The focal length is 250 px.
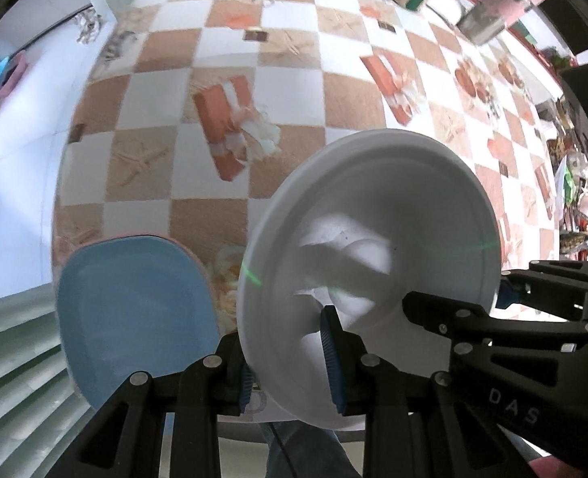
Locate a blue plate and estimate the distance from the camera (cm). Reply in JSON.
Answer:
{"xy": [135, 311], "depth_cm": 17.7}

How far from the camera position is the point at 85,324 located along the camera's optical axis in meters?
0.167

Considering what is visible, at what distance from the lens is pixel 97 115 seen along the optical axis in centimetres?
18.4

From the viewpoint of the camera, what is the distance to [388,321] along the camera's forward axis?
15.4 cm

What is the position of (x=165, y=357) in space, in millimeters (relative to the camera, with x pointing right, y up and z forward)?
(-112, -102, 179)

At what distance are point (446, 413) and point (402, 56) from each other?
365 millimetres

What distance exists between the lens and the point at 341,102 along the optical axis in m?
0.228

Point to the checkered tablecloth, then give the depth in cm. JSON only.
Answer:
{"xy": [225, 56], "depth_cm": 21.2}

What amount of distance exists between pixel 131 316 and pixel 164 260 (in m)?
0.062

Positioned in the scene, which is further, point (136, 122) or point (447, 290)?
point (136, 122)

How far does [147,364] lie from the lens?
178 millimetres

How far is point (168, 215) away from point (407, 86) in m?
0.301

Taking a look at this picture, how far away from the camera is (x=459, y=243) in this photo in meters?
0.134

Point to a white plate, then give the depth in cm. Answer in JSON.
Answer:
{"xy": [370, 267], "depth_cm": 15.2}

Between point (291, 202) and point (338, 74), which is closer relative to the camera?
point (291, 202)

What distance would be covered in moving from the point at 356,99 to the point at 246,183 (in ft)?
0.490

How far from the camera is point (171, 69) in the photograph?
201mm

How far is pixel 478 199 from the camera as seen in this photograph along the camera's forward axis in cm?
12.1

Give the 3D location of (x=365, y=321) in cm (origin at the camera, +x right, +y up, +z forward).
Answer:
(4.6, -5.3, 15.2)

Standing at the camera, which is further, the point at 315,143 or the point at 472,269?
the point at 315,143
